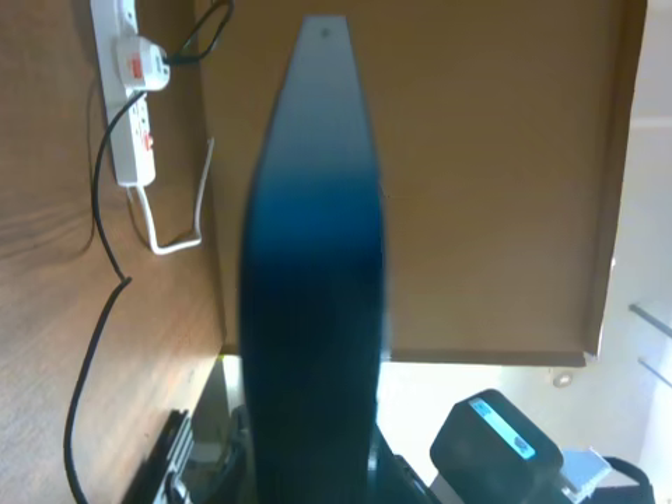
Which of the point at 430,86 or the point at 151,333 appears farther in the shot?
the point at 430,86

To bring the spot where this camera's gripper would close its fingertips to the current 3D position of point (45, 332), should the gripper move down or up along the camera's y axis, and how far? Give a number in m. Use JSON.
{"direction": "down", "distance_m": 0.032}

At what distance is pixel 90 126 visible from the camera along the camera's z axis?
441 millimetres

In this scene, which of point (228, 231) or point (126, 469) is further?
point (228, 231)

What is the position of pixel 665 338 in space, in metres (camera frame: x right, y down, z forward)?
(1.823, 0.477, 2.531)

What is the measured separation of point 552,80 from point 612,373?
7.785 feet

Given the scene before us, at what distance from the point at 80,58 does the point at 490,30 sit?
2.182ft

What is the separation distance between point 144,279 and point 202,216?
0.907 ft

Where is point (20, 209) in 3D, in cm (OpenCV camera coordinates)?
(-23.9, -3.2, 33.6)

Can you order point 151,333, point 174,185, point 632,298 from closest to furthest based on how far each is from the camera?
point 151,333
point 174,185
point 632,298

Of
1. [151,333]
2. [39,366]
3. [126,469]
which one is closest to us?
[39,366]

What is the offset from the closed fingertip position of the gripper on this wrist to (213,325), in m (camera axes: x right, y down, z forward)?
(-0.237, 0.110, 0.790)

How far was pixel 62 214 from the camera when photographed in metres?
0.39

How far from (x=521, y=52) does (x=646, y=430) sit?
2.79 metres

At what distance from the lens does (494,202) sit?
87.1 cm

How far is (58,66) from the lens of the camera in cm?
38.9

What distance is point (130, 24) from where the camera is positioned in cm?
47.2

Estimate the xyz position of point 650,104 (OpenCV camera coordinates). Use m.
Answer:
(1.311, -0.617, 1.909)

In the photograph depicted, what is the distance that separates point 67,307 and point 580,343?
94.4 centimetres

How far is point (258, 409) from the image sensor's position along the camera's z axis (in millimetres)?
56

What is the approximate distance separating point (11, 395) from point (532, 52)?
882 mm

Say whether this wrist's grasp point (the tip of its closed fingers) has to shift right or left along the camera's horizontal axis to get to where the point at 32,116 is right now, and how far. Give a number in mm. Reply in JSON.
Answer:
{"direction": "left", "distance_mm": 238}

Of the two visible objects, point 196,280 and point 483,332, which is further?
point 483,332

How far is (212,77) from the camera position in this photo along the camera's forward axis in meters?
0.84

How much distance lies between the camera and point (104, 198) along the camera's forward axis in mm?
465

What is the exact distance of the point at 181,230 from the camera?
70.5 centimetres

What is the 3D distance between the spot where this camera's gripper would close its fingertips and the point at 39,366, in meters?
0.35
